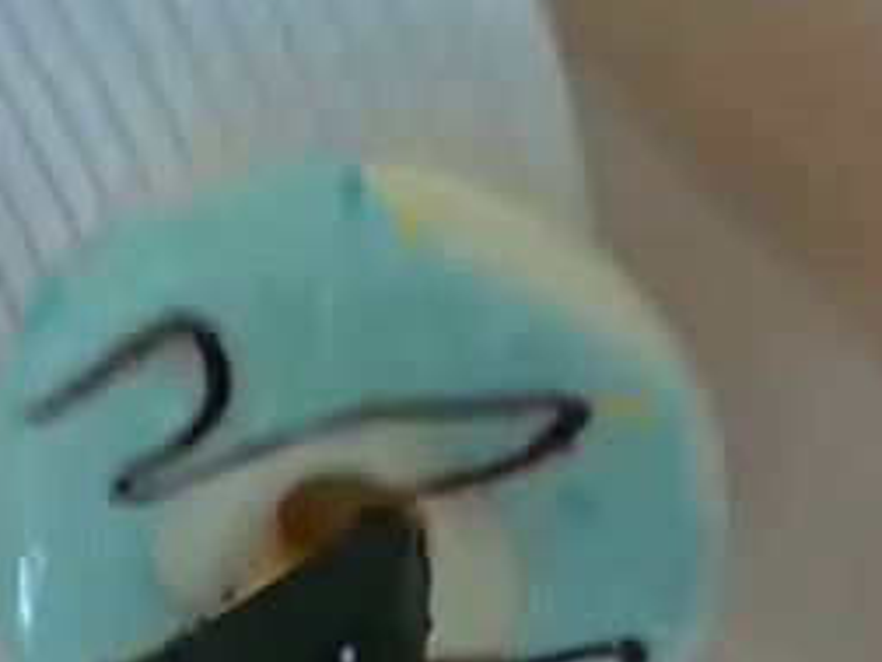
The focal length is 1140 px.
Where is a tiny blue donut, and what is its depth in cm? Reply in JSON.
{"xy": [341, 341], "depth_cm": 11.4}
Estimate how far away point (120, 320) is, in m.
0.114
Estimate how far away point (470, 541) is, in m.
0.120
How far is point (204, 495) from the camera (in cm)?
11.7
